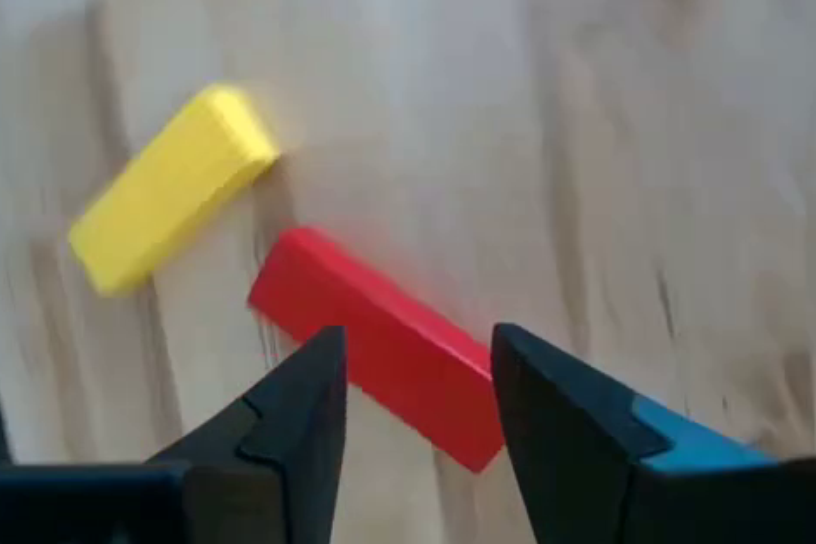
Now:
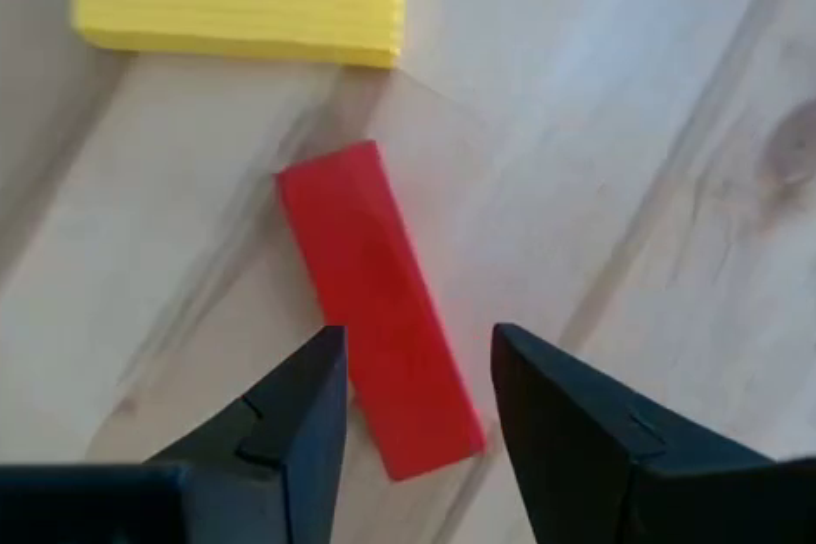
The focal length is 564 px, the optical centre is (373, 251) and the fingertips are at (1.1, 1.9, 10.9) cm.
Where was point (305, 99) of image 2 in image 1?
[250, 224]
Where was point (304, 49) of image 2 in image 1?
[208, 204]
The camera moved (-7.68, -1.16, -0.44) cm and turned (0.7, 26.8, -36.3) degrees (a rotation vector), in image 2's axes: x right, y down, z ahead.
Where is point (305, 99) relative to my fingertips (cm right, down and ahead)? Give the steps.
In image 1: (250, 224)
Lens distortion: small
With the camera's turn undone = (250, 224) rotated by (-0.7, -26.8, 36.3) degrees = (-10, 47)
Disparity in x = -10 - 305 = -315 px
Pixels from centre = -10 - 373 = -383 px
Depth = (focal length * move right - pixels from centre * move ahead) / disparity = (564 * (-7.68) - (-383) * (-0.44)) / (-315) = (-4331.52 - 168.52) / (-315) = -4500.04 / (-315) = 14.3 cm
Right of the camera = (x - centre x) * depth / focal length = (305 - 373) * 14.3 / 564 = -1.7 cm
Down from the camera = (y - centre y) * depth / focal length = (99 - 251) * 14.3 / 564 = -3.9 cm
From the fingertips = (right, down, depth) - fingertips = (-1.7, -3.9, 14.3) - (1.1, 1.9, 10.9) = (-2.8, -5.8, 3.4) cm
Would the fingertips close on that exact spot? no
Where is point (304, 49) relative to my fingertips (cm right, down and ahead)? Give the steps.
In image 1: (208, 204)
Lens distortion: small
With the camera's turn undone = (208, 204) rotated by (-0.7, -26.8, 36.3) degrees = (-45, -10)
Disparity in x = -45 - 304 = -349 px
Pixels from centre = -45 - 373 = -418 px
Depth = (focal length * move right - pixels from centre * move ahead) / disparity = (564 * (-7.68) - (-418) * (-0.44)) / (-349) = (-4331.52 - 183.92) / (-349) = -4515.44 / (-349) = 12.9 cm
Right of the camera = (x - centre x) * depth / focal length = (304 - 373) * 12.9 / 564 = -1.6 cm
Down from the camera = (y - centre y) * depth / focal length = (49 - 251) * 12.9 / 564 = -4.6 cm
From the fingertips = (right, down, depth) - fingertips = (-1.6, -4.6, 12.9) - (1.1, 1.9, 10.9) = (-2.7, -6.5, 2.0) cm
Would the fingertips close on that exact spot? no
